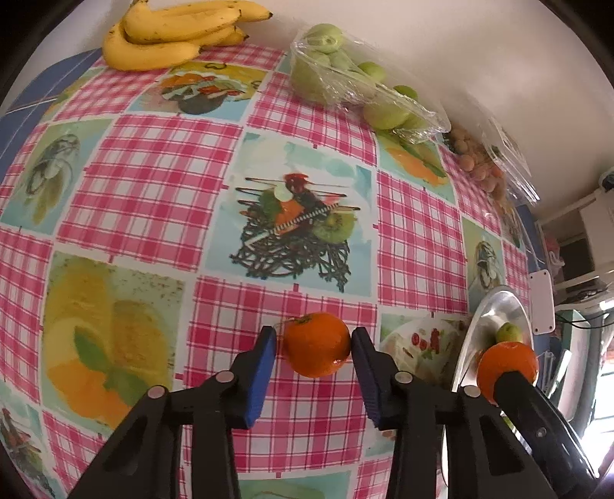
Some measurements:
From where the camera sits, does the point at column 405, row 388 lie nearer than the point at column 368, row 106?
=> Yep.
From where the camera sits, does the point at column 430, row 287 lie nearer than the point at column 281, row 194?
=> Nope.
From where the camera sits, does the point at column 391, row 433 lie nearer than the point at column 117, row 325?
=> Nope.
Need depth of the point at column 175, row 227 from the camera. Tell me briefly.
=> The camera is separated from the point at column 175, row 227 by 12.8 centimetres.
